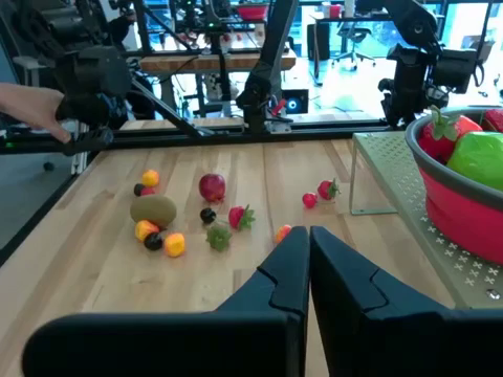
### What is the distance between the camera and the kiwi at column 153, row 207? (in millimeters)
514 millimeters or so.

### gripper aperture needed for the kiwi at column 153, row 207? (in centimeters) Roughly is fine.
My estimate is 4 centimeters.

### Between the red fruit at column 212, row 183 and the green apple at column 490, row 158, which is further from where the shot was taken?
The red fruit is further away.

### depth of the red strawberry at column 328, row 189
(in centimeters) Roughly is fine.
Maybe 59 centimeters.

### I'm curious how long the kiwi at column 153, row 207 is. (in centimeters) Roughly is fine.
That's around 7 centimeters.

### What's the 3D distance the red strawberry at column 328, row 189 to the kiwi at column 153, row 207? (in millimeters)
Close to 286 millimeters.

